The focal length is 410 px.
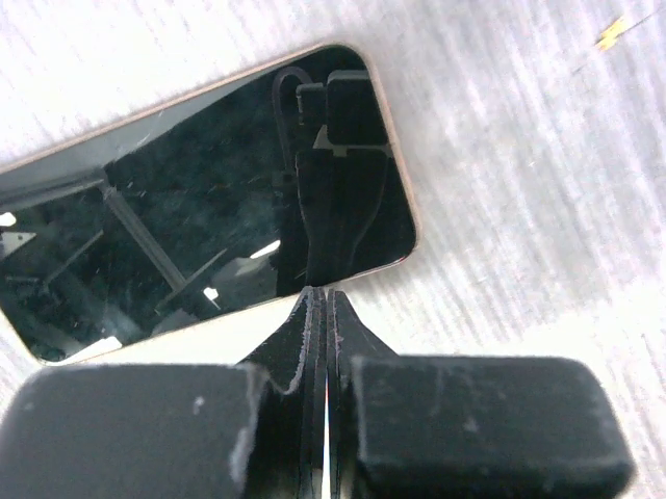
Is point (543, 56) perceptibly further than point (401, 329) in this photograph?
No

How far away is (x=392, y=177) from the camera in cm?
14.1

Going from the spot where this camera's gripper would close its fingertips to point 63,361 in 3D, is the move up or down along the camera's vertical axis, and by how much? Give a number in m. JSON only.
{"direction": "down", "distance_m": 0.028}

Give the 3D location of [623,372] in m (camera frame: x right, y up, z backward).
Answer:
(0.116, -0.048, -0.162)

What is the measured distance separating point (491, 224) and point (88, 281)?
0.501ft

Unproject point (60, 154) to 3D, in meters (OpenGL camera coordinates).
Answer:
(-0.099, 0.035, -0.146)

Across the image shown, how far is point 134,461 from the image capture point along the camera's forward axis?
0.097ft

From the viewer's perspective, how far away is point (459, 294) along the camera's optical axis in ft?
0.510

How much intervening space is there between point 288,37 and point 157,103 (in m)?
0.050

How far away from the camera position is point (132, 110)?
0.463 ft

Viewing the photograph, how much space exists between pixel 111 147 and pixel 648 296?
205mm

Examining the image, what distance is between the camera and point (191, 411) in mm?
32

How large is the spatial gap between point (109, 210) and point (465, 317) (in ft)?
0.456

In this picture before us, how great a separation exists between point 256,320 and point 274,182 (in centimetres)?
5.6

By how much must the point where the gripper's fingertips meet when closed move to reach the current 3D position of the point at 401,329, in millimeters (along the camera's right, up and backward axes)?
(30, -12, -12)

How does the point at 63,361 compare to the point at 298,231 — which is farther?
the point at 63,361

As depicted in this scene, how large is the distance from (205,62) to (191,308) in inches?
3.50

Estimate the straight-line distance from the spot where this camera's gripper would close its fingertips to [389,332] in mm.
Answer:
32

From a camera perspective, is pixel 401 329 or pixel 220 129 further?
pixel 401 329

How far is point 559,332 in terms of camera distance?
0.158 m

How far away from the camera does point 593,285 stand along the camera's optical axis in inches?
5.95

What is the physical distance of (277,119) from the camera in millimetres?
137

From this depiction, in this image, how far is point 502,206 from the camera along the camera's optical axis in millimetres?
144

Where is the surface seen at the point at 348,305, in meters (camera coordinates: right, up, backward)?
(0.004, -0.016, -0.125)

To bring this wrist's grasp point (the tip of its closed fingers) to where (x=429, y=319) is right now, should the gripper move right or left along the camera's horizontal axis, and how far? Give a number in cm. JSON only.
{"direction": "right", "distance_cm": 4.1}
